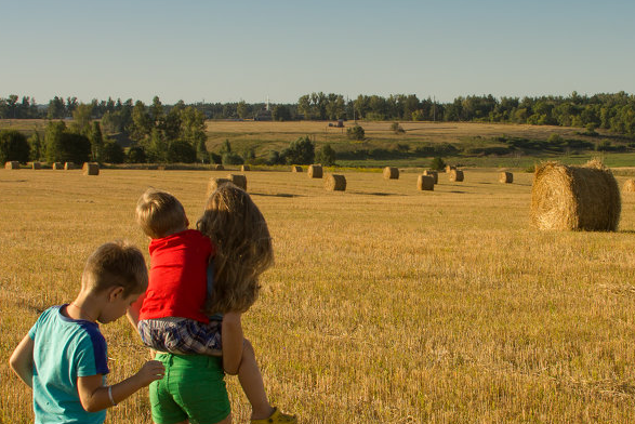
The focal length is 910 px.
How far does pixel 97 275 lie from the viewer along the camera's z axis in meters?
4.23

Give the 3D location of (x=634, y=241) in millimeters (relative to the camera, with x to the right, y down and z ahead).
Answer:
(7161, 669, 19971)

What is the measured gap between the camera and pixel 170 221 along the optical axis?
15.1 ft

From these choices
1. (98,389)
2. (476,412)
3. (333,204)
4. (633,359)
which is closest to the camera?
(98,389)

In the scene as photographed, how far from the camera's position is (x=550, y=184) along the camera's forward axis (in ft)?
80.8

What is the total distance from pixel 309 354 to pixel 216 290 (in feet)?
15.7

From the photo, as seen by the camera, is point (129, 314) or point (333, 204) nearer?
point (129, 314)

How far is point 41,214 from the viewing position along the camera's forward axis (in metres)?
30.8

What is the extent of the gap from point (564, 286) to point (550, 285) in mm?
261

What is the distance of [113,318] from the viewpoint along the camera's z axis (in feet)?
14.3

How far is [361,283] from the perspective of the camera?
14048 mm

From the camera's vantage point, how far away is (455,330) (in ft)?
33.7

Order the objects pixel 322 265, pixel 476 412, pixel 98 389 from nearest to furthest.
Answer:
pixel 98 389 < pixel 476 412 < pixel 322 265

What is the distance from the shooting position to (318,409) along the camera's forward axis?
23.6ft

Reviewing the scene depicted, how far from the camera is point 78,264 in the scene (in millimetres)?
16678

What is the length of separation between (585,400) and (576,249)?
11787 mm

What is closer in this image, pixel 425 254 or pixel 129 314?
pixel 129 314

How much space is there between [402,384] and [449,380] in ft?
1.38

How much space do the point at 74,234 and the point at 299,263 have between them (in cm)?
852

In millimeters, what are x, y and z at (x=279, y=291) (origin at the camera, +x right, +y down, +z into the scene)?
(-542, 1165, 13302)

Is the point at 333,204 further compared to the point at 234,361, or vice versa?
the point at 333,204

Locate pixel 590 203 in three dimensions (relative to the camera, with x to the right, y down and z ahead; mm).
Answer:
(7245, -218, 23625)

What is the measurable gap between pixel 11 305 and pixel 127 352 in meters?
3.49
